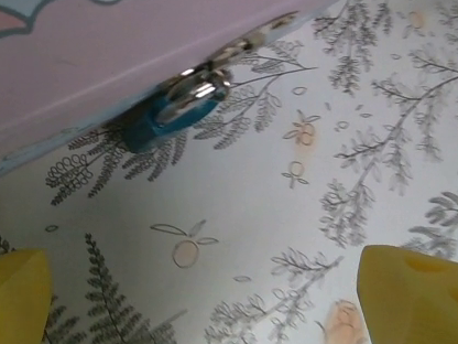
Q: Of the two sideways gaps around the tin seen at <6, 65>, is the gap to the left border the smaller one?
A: Yes.
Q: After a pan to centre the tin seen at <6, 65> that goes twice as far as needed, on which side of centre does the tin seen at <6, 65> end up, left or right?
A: Right.
